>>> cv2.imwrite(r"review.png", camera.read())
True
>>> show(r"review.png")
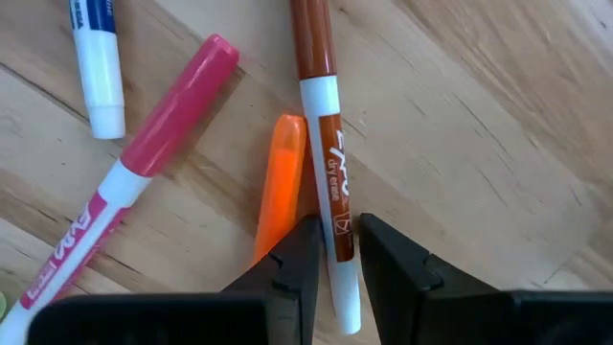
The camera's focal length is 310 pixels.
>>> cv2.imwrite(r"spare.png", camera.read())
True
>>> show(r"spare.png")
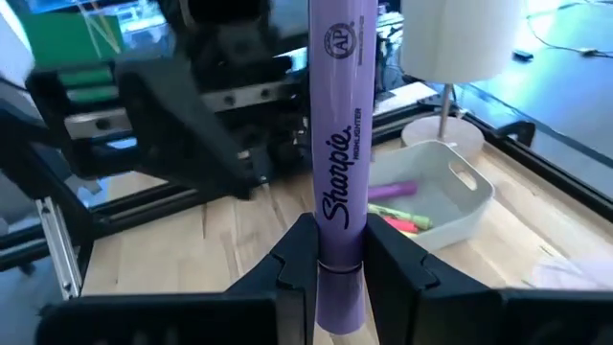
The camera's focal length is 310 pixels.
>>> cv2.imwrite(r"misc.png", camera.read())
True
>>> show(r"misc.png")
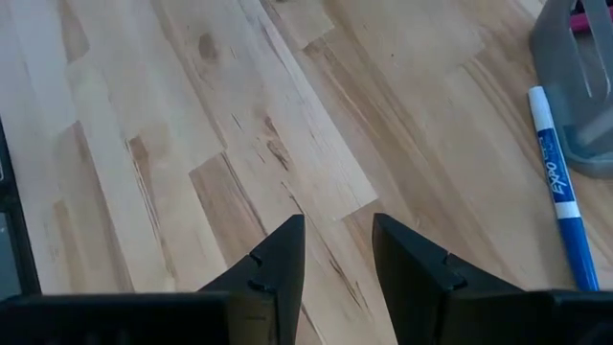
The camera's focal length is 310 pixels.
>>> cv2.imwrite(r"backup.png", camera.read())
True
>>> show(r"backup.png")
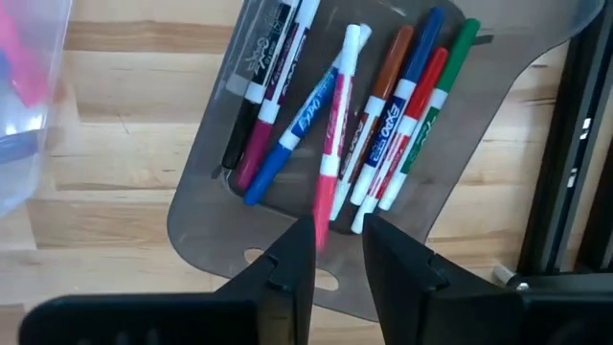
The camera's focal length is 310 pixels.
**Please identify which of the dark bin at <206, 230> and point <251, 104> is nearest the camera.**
point <251, 104>

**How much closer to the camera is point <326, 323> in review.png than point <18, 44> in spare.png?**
2400 mm

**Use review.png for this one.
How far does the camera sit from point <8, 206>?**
100 mm

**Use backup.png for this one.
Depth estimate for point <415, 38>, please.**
200 mm

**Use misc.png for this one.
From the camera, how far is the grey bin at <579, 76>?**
180 mm

